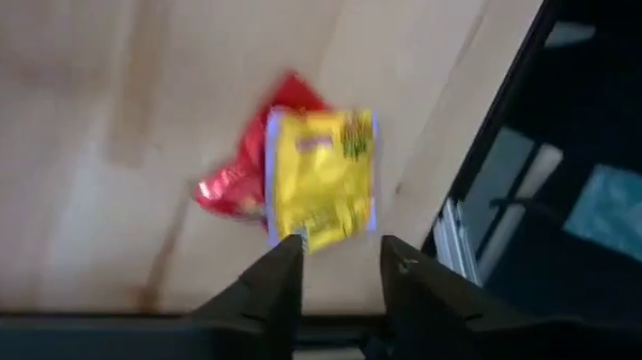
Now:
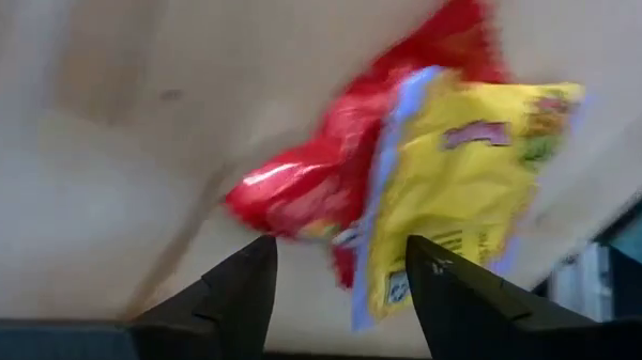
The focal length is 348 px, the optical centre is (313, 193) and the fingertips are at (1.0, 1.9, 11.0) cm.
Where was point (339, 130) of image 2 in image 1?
[247, 150]
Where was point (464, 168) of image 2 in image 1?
[316, 163]
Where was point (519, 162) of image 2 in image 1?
[344, 156]
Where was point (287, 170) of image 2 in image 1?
[224, 175]
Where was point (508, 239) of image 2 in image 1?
[370, 203]
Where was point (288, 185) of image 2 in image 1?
[227, 182]
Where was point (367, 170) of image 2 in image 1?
[267, 168]
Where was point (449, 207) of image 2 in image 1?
[316, 186]
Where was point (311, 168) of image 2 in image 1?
[237, 172]
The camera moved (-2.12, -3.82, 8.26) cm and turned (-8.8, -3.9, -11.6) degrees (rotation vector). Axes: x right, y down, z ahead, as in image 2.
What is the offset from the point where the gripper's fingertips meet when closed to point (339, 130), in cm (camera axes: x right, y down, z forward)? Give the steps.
Match in image 1: (247, 150)
Lens distortion: small
With the camera's turn undone = (247, 150) rotated by (8.8, 3.9, 11.6) degrees = (285, 85)
Parallax in x = 285 - 339 = -54 px
Pixels from centre = 285 - 313 = -28 px
Depth = (focal length * move right - pixels from centre * move ahead) / parallax = (348 * (-2.12) - (-28) * 8.26) / (-54) = (-737.76 - (-231.28)) / (-54) = -506.48 / (-54) = 9.4 cm
Right of the camera = (x - centre x) * depth / focal length = (339 - 313) * 9.4 / 348 = 0.7 cm
Down from the camera = (y - centre y) * depth / focal length = (130 - 193) * 9.4 / 348 = -1.7 cm
From the fingertips = (right, down, depth) - fingertips = (0.7, -1.7, 9.4) - (1.0, 1.9, 11.0) = (-0.3, -3.6, -1.6) cm
Between the fingers? no
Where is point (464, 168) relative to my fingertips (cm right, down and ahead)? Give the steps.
Match in image 1: (316, 163)
Lens distortion: small
With the camera's turn undone = (316, 163) rotated by (8.8, 3.9, 11.6) degrees = (352, 112)
Parallax in x = 352 - 464 = -112 px
Pixels from centre = 352 - 313 = 39 px
Depth = (focal length * move right - pixels from centre * move ahead) / parallax = (348 * (-2.12) - 39 * 8.26) / (-112) = (-737.76 - 322.14) / (-112) = -1059.9 / (-112) = 9.5 cm
Right of the camera = (x - centre x) * depth / focal length = (464 - 313) * 9.5 / 348 = 4.1 cm
Down from the camera = (y - centre y) * depth / focal length = (168 - 193) * 9.5 / 348 = -0.7 cm
From the fingertips = (right, down, depth) - fingertips = (4.1, -0.7, 9.5) - (1.0, 1.9, 11.0) = (3.1, -2.6, -1.5) cm
Between the fingers? no
